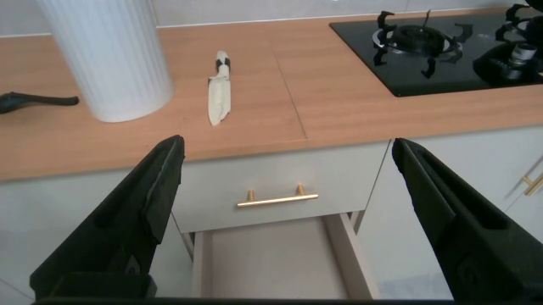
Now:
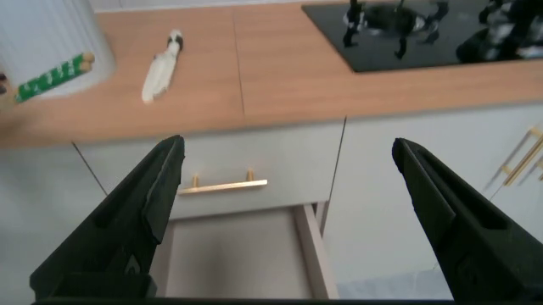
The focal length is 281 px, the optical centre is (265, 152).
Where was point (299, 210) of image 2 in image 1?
[332, 218]
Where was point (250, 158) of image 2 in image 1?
[303, 173]
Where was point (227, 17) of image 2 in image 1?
[262, 35]
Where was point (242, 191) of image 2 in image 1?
[290, 202]
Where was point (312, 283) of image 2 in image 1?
[347, 284]
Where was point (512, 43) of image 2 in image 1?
[532, 65]
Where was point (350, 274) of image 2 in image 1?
[373, 274]
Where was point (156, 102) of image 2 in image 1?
[223, 126]
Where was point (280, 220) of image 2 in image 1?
[314, 227]
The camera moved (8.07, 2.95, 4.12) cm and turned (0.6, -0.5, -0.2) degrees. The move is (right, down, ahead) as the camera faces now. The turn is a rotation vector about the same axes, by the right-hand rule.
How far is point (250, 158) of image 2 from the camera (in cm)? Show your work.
In image 1: (303, 173)
Lens distortion: small
With the camera's turn undone = (303, 173) rotated by (-0.6, 0.5, 0.2) degrees = (305, 176)
Parallax in x = 305 − 250 = 55 px
Pixels from centre = 305 − 265 = 40 px
Depth = (focal length × move right − pixels from centre × move ahead) ÷ parallax = (281 × 8.07 − 40 × 4.12) ÷ 55 = (2267.67 − 164.8) ÷ 55 = 2102.87 ÷ 55 = 38.2 cm
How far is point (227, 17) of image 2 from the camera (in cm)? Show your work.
In image 1: (262, 35)
Lens distortion: small
With the camera's turn undone = (262, 35) rotated by (-0.6, 0.5, 0.2) degrees = (265, 38)
Parallax in x = 265 − 227 = 38 px
Pixels from centre = 265 − 265 = 0 px
Depth = (focal length × move right − pixels from centre × move ahead) ÷ parallax = (281 × 8.07 − 0 × 4.12) ÷ 38 = (2267.67 − 0) ÷ 38 = 2267.67 ÷ 38 = 59.7 cm
